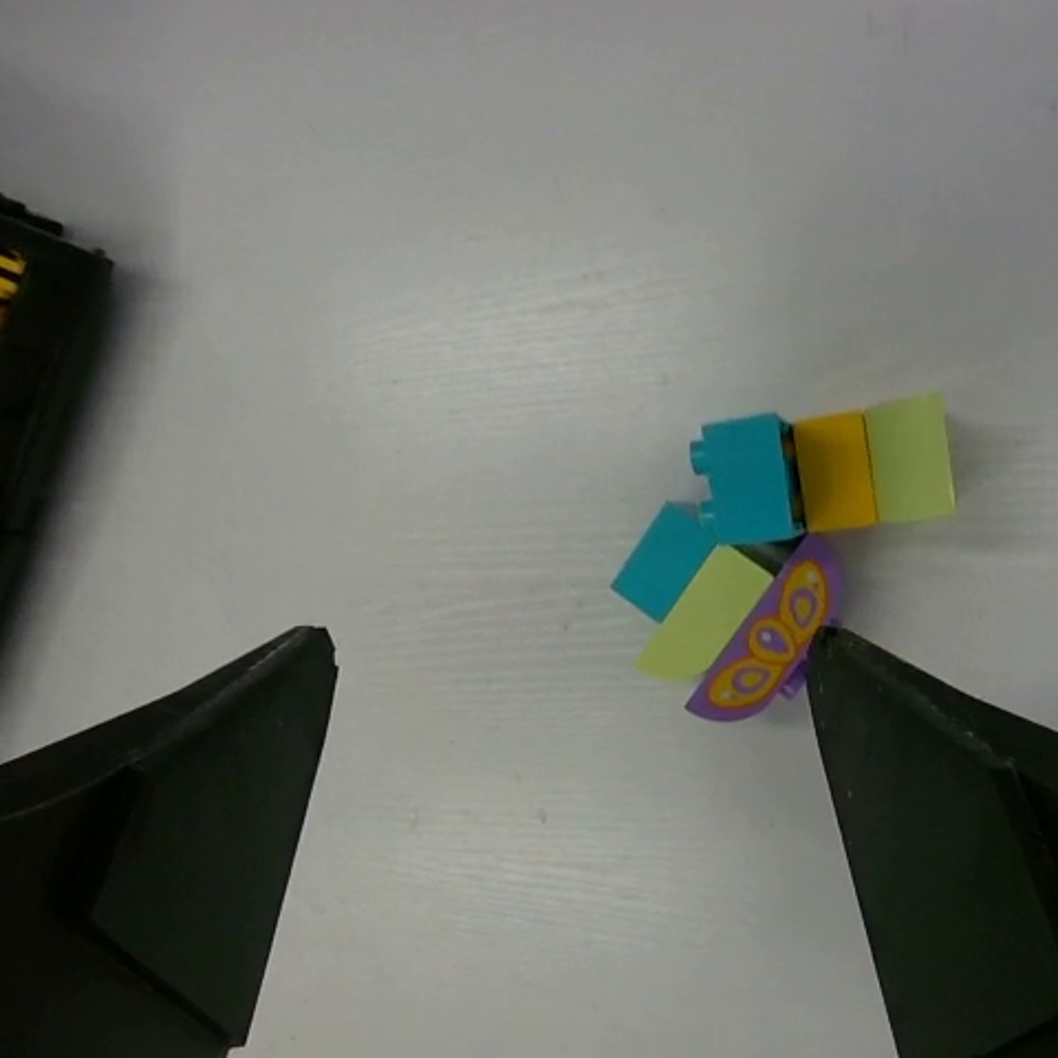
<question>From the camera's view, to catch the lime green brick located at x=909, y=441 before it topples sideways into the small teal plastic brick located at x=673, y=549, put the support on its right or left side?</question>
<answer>left</answer>
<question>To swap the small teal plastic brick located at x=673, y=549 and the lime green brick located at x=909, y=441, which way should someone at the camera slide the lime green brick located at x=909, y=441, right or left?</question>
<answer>left</answer>
